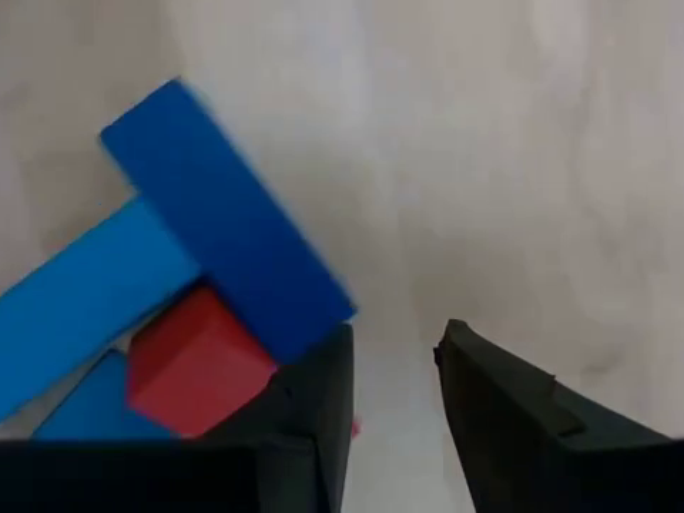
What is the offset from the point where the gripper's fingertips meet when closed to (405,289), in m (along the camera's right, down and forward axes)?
(0.004, -0.010, 0.022)

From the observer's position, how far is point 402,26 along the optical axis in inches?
4.76

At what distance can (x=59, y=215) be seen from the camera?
12.1cm

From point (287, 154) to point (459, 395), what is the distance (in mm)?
74

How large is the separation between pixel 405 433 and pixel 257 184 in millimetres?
85

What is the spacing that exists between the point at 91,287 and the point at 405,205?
82 mm

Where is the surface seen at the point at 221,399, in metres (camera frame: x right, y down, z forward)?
(-0.029, 0.035, 0.112)

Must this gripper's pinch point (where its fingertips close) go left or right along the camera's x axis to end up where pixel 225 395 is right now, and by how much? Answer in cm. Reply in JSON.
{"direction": "left", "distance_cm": 4.2}

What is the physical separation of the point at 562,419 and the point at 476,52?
99 millimetres

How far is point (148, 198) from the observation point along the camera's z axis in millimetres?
109

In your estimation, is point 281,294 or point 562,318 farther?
point 562,318

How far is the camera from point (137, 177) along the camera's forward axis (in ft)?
0.354

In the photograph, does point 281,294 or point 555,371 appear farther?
point 555,371

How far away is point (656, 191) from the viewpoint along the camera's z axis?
5.21 inches

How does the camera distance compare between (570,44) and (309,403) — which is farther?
(570,44)

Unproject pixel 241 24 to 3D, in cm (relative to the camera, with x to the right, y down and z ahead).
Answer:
(-2.6, -5.9, 11.8)

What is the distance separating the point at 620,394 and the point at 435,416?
2.35 inches

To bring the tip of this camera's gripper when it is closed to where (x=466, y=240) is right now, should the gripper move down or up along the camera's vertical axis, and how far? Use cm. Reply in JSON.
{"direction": "up", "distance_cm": 2.4}

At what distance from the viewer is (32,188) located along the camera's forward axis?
12.0 centimetres

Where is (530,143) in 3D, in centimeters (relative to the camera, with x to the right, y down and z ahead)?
(5.3, -3.2, 12.8)

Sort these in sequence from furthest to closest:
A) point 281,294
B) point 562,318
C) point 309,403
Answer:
point 562,318 → point 281,294 → point 309,403

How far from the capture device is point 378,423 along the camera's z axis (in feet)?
0.447

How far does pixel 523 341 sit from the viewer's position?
0.446 ft

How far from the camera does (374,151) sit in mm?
125

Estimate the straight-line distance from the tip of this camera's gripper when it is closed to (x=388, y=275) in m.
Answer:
0.026

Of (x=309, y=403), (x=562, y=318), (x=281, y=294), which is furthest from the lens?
(x=562, y=318)

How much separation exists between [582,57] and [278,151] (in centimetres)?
8.8
